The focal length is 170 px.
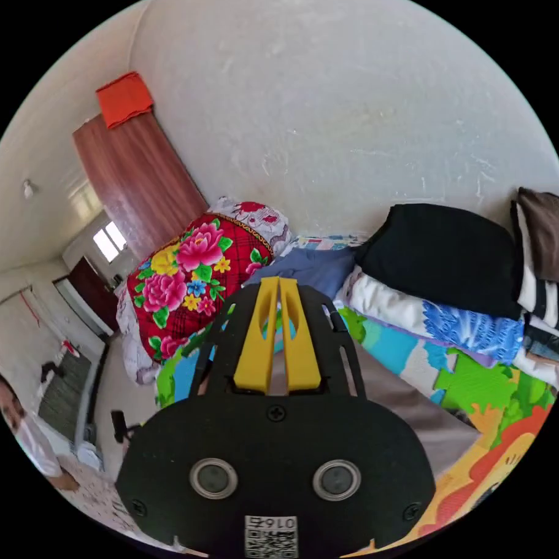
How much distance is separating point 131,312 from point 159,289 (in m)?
0.212

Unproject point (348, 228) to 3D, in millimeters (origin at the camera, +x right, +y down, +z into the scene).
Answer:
(311, -230, 727)

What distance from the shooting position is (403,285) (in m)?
0.294

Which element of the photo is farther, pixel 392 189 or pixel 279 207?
pixel 279 207

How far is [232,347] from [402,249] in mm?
393

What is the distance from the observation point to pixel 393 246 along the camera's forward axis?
1.101 ft

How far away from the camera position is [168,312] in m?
0.644

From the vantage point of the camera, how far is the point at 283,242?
0.897 metres

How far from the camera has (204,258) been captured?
0.784 m

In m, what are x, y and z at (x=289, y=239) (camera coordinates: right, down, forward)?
(0.057, -0.220, 0.922)

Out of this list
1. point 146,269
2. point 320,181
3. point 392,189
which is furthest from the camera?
point 146,269

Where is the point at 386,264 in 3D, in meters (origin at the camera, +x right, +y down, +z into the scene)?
(0.227, -0.033, 0.324)

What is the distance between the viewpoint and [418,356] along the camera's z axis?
27.5cm

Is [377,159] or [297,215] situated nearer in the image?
[377,159]

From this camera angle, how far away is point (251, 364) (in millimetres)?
65

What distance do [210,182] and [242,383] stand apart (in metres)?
1.465

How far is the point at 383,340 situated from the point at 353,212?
1.702 feet

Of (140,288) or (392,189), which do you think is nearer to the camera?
(392,189)

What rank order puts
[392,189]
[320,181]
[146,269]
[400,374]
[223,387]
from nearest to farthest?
[223,387] → [400,374] → [392,189] → [320,181] → [146,269]

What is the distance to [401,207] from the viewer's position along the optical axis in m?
0.403

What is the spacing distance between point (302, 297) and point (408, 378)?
347 millimetres

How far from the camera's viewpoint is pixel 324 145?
516 mm

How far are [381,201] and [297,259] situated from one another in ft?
1.385
